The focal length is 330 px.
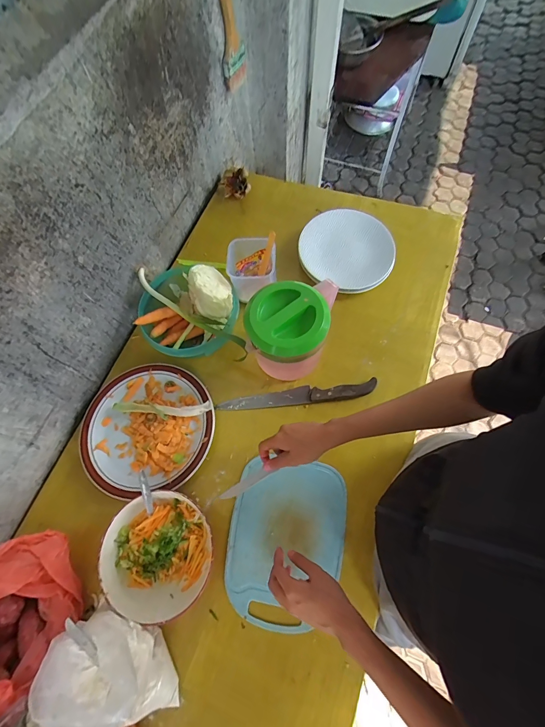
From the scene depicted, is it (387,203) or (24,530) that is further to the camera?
(387,203)

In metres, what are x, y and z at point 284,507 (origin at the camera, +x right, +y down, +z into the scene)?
(0.020, 0.243, 0.555)

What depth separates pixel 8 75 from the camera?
379mm

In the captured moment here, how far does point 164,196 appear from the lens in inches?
27.46

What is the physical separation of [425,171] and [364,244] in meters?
1.822

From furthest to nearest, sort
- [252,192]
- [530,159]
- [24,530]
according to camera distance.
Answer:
[530,159]
[252,192]
[24,530]

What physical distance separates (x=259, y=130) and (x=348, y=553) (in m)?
1.145

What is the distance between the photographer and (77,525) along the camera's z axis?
0.560 metres

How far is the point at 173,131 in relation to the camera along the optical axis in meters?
0.665

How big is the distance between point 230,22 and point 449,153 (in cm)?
201.6

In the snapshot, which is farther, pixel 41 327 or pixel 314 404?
pixel 314 404

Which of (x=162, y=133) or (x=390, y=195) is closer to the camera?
(x=162, y=133)

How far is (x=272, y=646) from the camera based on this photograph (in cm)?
49.1

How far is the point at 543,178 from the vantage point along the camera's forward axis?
2055mm

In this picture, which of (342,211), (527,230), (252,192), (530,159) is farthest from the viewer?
(530,159)

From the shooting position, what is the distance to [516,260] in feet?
5.749

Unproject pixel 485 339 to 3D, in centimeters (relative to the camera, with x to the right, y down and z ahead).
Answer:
(101.7, -11.6, 157.1)

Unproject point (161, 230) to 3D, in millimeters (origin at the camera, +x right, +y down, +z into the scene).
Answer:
(-244, -294, 726)

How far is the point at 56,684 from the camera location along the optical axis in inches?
14.42

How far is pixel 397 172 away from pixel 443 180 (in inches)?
11.08

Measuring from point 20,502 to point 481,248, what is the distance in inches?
85.25

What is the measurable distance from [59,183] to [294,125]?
2.856ft

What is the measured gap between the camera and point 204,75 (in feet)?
2.328
